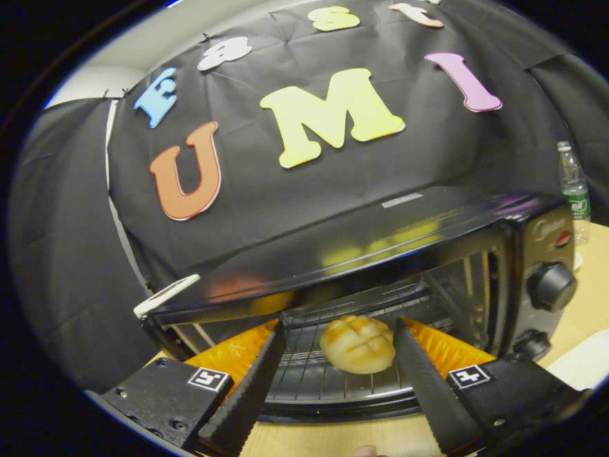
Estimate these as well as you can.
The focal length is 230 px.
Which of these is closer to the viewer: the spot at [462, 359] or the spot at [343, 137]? The spot at [462, 359].
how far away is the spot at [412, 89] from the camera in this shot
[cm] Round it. Roughly 46 centimetres.
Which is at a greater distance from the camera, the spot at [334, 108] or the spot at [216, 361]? The spot at [334, 108] is further.
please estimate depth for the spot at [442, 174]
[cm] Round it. Estimated at 48 centimetres.
